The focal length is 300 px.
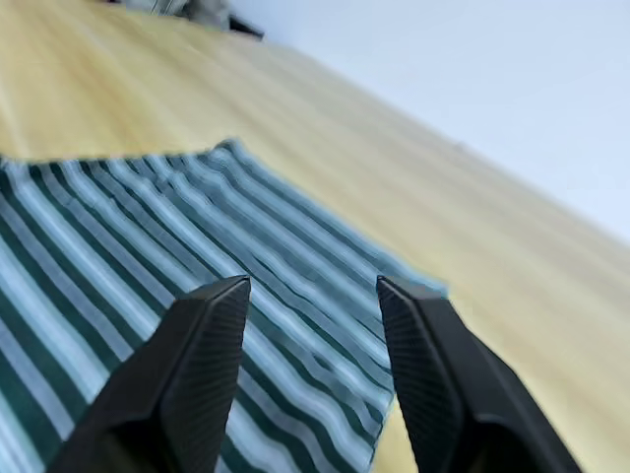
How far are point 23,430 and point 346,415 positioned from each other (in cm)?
15.0

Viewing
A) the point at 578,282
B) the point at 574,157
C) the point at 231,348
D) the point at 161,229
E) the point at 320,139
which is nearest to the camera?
the point at 231,348

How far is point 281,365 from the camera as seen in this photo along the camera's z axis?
17.9 centimetres

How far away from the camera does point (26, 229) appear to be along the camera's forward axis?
189 mm

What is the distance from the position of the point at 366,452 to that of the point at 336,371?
0.149ft

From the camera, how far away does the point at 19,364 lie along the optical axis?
0.452ft

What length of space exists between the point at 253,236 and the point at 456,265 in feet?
0.71

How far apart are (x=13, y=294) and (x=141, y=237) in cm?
7.6

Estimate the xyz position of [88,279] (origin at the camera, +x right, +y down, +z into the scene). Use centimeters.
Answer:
(-13.5, 1.4, 17.8)

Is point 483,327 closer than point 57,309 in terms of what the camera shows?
No

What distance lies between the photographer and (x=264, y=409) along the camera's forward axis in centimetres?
15.8

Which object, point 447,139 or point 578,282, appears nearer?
point 578,282

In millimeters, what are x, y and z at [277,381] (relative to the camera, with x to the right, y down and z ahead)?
(-22, 71, 170)

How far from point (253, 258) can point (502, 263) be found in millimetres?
295

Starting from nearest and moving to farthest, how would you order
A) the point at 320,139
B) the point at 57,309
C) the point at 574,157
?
1. the point at 57,309
2. the point at 320,139
3. the point at 574,157

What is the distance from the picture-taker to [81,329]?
6.19 inches

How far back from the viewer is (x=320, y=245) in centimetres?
27.3

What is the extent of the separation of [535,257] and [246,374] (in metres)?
0.40

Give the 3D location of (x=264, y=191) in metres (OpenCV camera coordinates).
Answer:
(-0.053, -0.067, 0.310)

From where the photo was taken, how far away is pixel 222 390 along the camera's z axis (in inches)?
3.02

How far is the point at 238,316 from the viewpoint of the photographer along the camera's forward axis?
0.299ft

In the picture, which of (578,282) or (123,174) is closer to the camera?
(123,174)

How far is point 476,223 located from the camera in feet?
1.38
